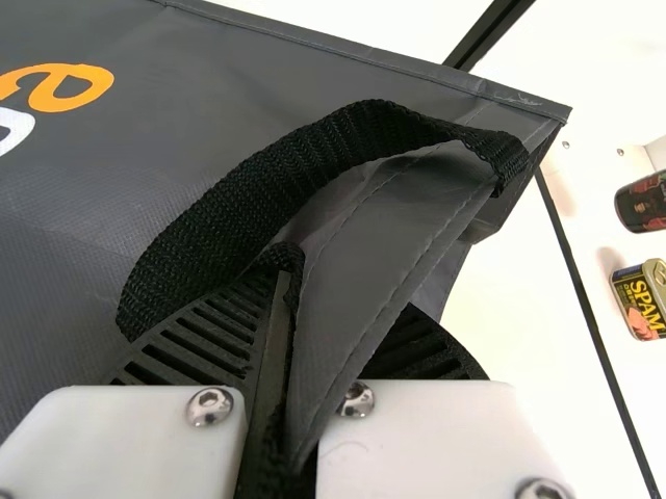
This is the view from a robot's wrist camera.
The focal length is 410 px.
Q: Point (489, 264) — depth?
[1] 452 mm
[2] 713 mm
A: [1]
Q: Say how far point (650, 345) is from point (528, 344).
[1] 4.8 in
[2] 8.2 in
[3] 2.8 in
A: [2]
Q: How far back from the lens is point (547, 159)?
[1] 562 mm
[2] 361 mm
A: [1]
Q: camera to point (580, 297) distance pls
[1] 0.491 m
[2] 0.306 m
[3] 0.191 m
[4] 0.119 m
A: [1]
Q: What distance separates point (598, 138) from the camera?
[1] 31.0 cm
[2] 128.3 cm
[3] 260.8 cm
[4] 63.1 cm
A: [4]
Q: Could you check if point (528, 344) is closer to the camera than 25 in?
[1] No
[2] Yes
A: [2]
